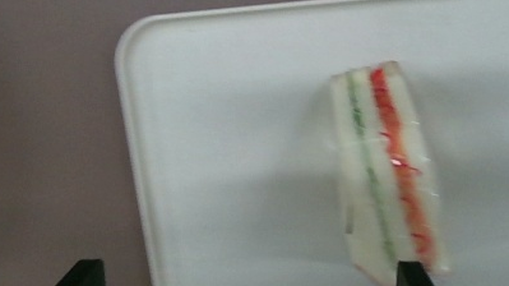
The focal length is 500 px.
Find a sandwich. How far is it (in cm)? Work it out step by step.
Position in the image: (387, 174)
Endpoints: (338, 181), (434, 169)
Apparent size = sqrt((434 - 338)^2 + (181 - 169)^2) = 97 px
Physical size: about 6.2 cm
Distance = focal length * physical size / apparent size = 500 * 6.2 / 97 = 32.0 cm
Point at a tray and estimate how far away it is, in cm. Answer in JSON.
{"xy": [226, 180], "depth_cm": 37.0}
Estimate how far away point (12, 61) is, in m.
0.35
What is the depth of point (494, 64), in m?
0.35
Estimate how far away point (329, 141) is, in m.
0.36
